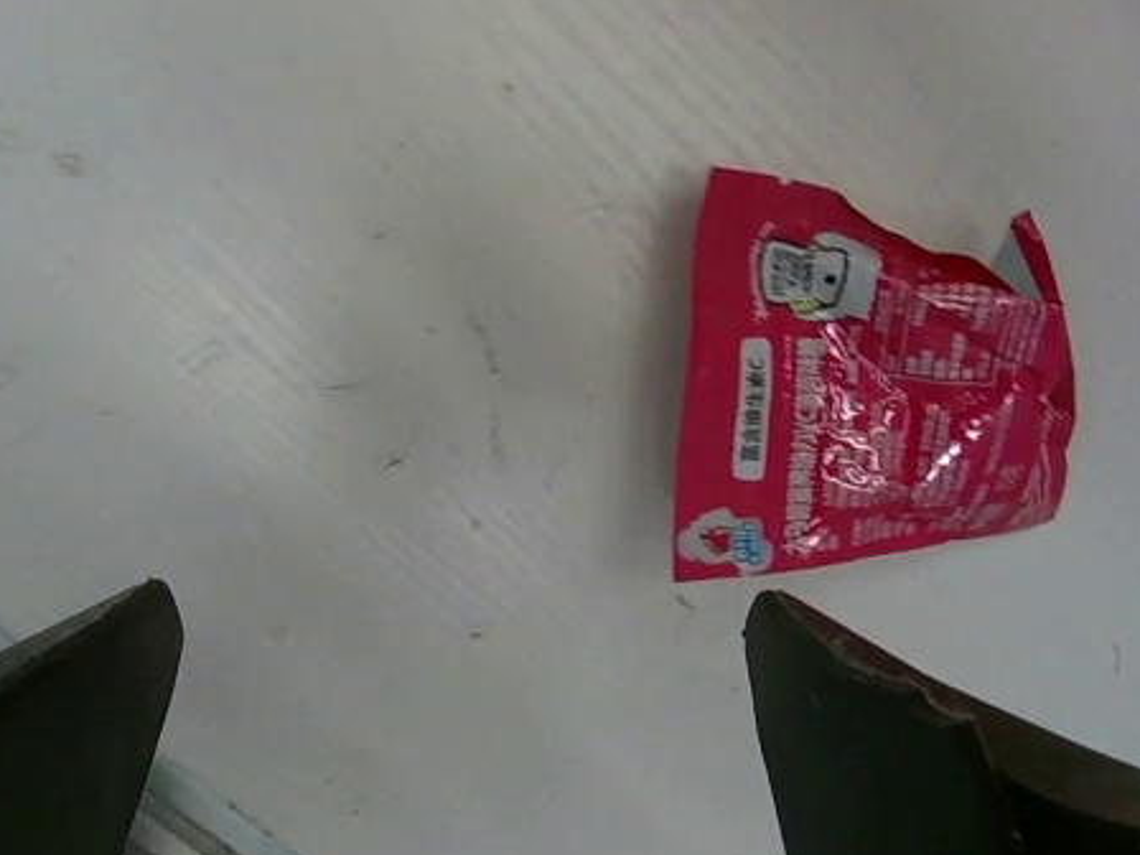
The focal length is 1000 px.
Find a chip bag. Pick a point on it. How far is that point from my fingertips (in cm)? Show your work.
Where the fingertips would meet: pixel (459, 609), depth ~ 14.9 cm
Chip bag: pixel (876, 405), depth ~ 22.4 cm
Ahead = object depth - fingertip depth = 22.4 - 14.9 = 7.5 cm
Right of the fingertips ~ 9.1 cm
Down from the fingertips ~ -3.7 cm
Total distance = sqrt(ahead**2 + right**2 + down**2) = sqrt(7.5**2 + 9.1**2 + (-3.7)**2) = 12.4 cm
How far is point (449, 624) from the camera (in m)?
0.261
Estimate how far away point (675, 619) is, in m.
0.261
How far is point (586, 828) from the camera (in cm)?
28.1
